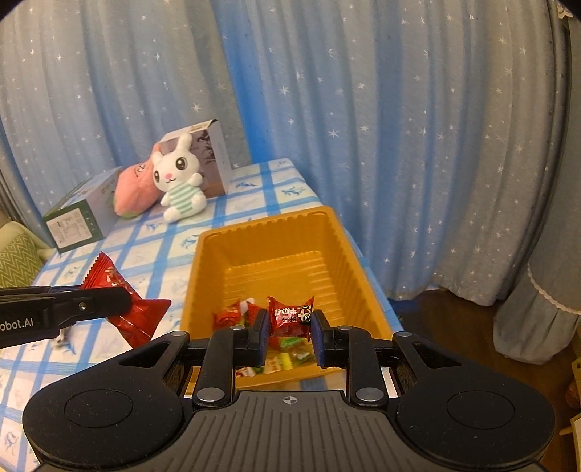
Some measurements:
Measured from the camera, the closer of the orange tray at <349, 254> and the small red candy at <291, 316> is the small red candy.
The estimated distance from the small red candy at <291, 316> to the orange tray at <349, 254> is 204 mm.
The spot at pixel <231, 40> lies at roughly 627 mm from the camera.
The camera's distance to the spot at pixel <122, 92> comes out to 682 mm.
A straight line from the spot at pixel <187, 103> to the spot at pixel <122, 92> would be 289 mm long.
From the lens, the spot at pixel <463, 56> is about 537 mm away.
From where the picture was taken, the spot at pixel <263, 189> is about 663 mm away.
